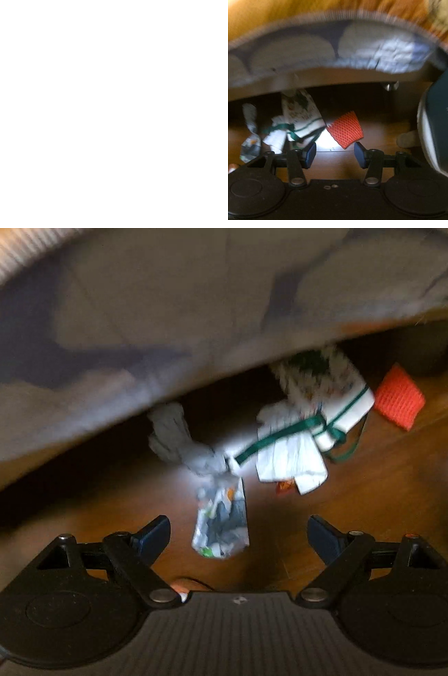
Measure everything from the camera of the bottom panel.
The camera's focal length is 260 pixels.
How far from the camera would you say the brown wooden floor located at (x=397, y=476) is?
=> approximately 36.8 cm
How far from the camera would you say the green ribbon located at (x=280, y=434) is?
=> approximately 36.0 cm
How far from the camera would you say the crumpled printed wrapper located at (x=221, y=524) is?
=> approximately 34.2 cm
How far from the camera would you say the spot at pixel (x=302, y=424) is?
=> approximately 33.9 cm
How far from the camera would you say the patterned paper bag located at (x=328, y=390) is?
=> approximately 36.4 cm
